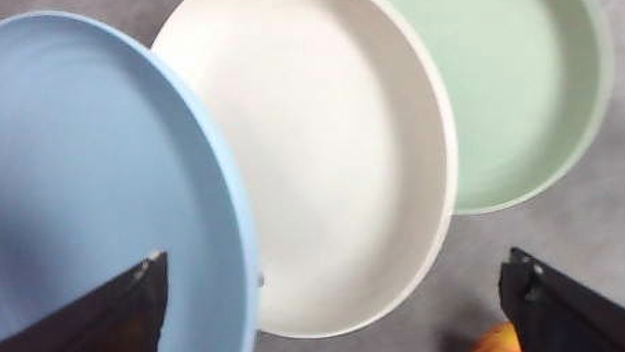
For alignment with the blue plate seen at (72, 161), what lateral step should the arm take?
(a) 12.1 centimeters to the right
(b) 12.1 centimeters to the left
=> b
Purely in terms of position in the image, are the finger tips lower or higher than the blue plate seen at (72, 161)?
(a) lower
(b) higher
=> a
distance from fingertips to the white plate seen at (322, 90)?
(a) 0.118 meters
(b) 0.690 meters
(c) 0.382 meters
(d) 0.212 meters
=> d
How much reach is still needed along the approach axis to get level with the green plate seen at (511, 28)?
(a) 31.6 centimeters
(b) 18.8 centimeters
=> a
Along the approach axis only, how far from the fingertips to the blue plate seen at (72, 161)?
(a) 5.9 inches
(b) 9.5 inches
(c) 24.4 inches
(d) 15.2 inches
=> a
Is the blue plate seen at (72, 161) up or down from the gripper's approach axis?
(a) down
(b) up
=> a
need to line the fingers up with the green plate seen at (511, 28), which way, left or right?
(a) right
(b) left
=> a
